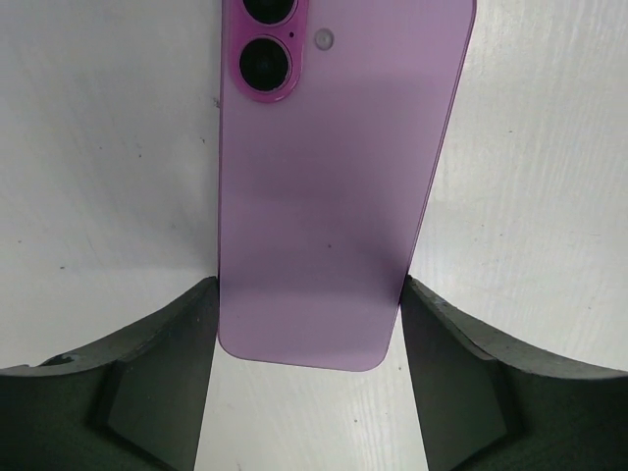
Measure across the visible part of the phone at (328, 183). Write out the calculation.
Actual size: about 6.7 cm
Edges: (220, 181), (430, 185)
Size in the image = sqrt((430 - 220)^2 + (185 - 181)^2) = 210 px
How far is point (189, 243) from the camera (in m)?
0.15
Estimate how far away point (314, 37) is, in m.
0.10
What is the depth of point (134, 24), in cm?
10.9
